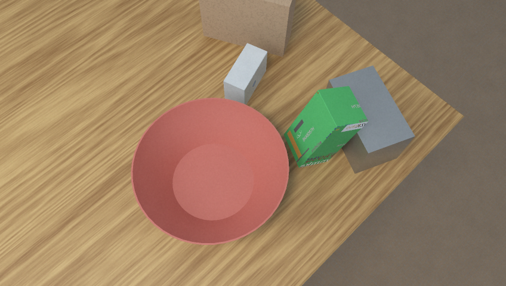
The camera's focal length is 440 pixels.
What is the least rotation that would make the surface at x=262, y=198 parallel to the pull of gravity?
39°

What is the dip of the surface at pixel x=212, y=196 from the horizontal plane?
0°

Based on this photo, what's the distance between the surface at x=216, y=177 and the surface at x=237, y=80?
4.7 inches

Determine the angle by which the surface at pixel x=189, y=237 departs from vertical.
33°

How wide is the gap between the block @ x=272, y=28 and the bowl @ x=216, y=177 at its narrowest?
4.4 inches

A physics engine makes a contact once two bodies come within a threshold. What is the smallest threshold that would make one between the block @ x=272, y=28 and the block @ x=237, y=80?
0.9 inches

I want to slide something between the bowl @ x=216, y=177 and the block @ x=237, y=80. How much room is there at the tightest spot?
1.0 inches

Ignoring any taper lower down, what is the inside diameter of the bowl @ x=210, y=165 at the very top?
6.5 inches

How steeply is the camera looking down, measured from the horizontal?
66°

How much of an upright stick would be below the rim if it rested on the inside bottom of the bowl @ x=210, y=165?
1.8 inches

